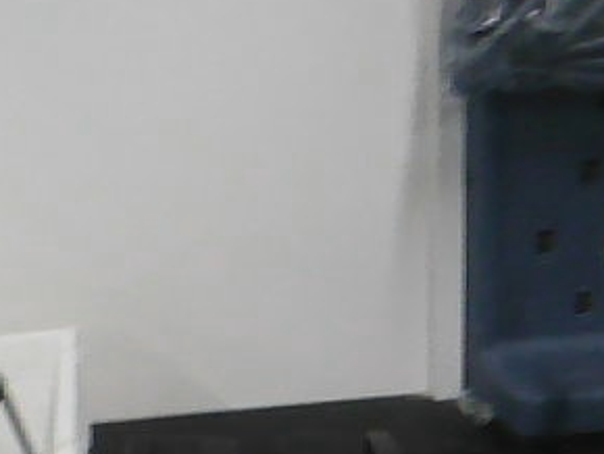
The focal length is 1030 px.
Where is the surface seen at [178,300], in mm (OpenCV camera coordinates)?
(-100, 61, 832)

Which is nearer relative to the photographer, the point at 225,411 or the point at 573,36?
the point at 573,36

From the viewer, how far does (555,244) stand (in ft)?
2.767

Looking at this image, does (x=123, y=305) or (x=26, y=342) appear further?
(x=123, y=305)

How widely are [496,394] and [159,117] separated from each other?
34.2 centimetres

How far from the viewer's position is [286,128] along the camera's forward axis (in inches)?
31.69

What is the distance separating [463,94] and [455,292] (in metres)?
0.198

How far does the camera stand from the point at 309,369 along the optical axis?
87.3 centimetres

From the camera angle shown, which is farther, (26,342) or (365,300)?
(365,300)

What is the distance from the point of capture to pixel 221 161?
80.3 centimetres

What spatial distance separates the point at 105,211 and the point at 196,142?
9.0 centimetres

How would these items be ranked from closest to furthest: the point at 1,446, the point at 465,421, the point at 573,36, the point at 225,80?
1. the point at 1,446
2. the point at 573,36
3. the point at 225,80
4. the point at 465,421

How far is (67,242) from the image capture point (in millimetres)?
800

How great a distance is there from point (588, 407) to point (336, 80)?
315 millimetres

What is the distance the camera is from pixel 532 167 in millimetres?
818

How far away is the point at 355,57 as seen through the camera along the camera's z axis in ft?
2.622

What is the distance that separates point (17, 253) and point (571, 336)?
45.9 centimetres

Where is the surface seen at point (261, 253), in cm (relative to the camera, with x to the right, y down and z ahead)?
(-3.2, 2.2, 83.2)

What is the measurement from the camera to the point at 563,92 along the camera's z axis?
0.802 m

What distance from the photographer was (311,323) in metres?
0.859

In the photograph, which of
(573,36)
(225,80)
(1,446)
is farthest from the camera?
(225,80)

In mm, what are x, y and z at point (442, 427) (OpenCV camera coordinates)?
(114, 164, 838)

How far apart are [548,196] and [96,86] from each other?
0.364 meters
